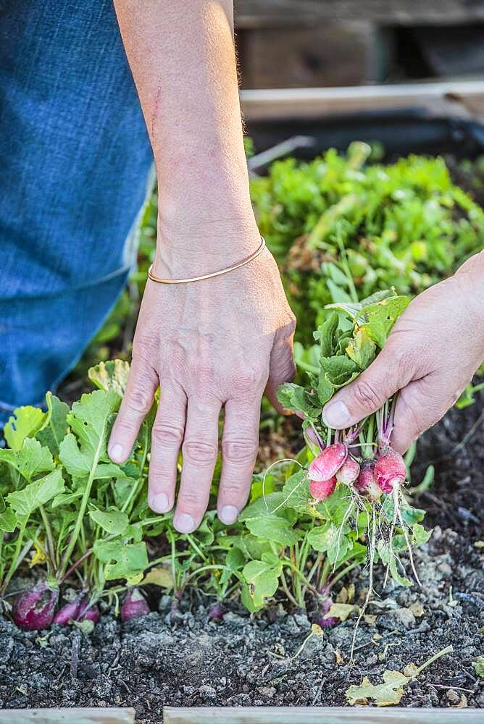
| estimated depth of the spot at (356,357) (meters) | 0.71 |
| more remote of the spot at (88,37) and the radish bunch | spot at (88,37) |
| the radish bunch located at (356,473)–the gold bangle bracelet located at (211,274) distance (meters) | 0.14 |
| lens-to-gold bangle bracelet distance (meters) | 0.72 |
